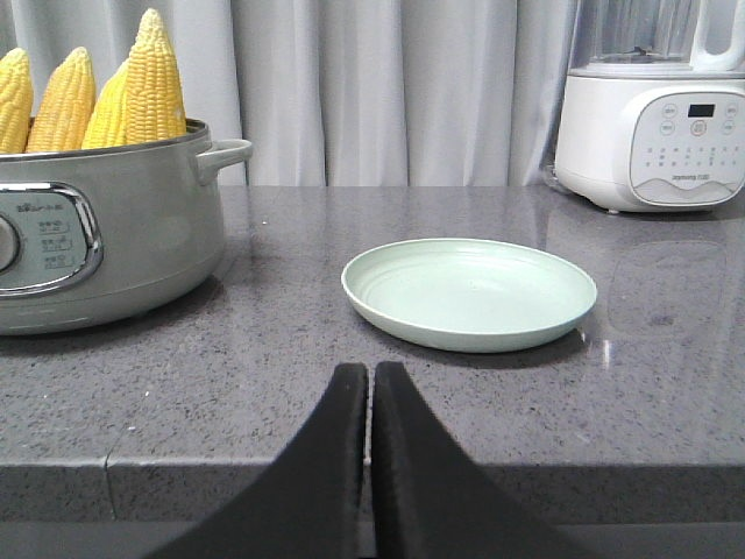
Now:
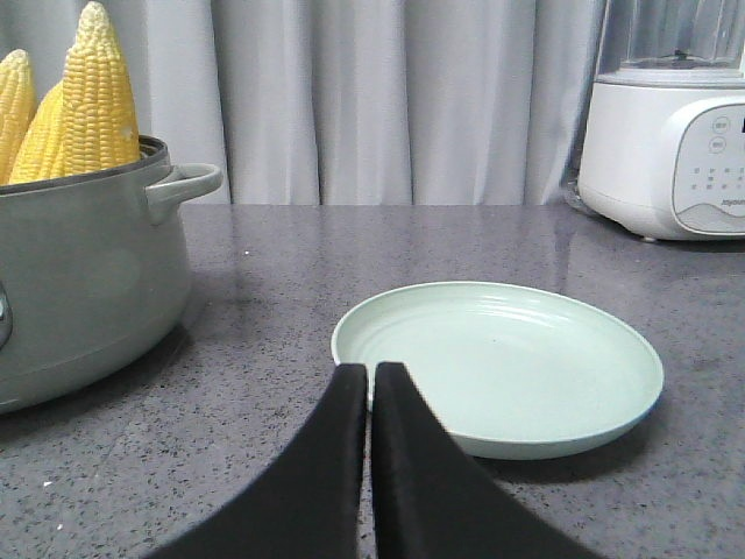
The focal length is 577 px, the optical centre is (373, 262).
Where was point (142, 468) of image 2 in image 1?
[202, 361]
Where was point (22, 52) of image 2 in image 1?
[84, 49]
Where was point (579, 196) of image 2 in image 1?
[555, 177]
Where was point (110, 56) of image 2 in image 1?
[165, 52]
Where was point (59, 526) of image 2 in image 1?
[147, 393]
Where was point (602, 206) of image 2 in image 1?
[573, 184]
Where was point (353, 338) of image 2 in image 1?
[357, 279]
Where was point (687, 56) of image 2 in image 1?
[646, 52]
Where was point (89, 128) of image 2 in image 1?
[148, 109]
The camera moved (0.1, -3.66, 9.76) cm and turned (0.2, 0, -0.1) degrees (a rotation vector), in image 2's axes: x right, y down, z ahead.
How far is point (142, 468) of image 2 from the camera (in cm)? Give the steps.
In image 1: (202, 361)
Lens distortion: small
Corrected for the turn = (202, 361) rotated by (-0.2, 0, 0.1) degrees = (202, 363)
Parallax in y = 363 - 468 = -105 px
Pixels from centre = 363 - 262 = 101 px
Depth = (focal length * move down - pixels from centre * move ahead) / parallax = (577 * (-3.66) - 101 * 9.76) / (-105) = (-2111.82 - 985.76) / (-105) = -3097.58 / (-105) = 29.5 cm
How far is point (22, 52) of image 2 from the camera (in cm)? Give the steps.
In image 1: (84, 49)
Lens distortion: small
Corrected for the turn = (84, 49) rotated by (-0.2, 0, 0.1) degrees = (85, 51)
Parallax in x = 85 - 22 = 63 px
Pixels from centre = 85 - 373 = -288 px
Depth = (focal length * move right - pixels from centre * move ahead) / parallax = (577 * 0.1 - (-288) * 9.76) / 63 = (57.7 - (-2810.88)) / 63 = 2868.58 / 63 = 45.5 cm
